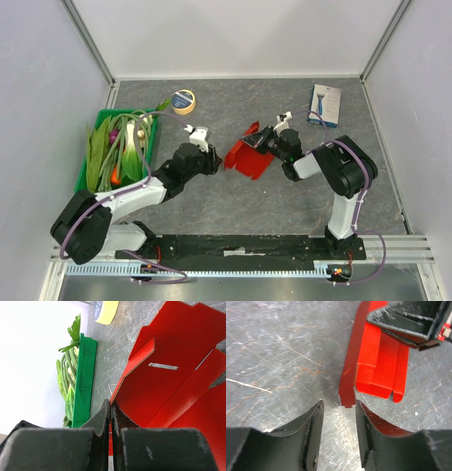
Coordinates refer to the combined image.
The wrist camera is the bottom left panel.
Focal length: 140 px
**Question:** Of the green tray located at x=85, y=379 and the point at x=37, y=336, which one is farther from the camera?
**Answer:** The point at x=37, y=336 is the more distant one.

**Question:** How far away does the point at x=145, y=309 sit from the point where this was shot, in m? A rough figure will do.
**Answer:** Maybe 0.23 m.

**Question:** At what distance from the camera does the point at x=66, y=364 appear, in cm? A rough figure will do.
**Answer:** I'd say 50 cm.

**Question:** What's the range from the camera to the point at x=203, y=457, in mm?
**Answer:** Somewhere near 30 mm.

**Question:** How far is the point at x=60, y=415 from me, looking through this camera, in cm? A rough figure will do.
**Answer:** It's 74 cm away.

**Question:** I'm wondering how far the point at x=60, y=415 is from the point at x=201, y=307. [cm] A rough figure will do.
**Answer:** Close to 76 cm.

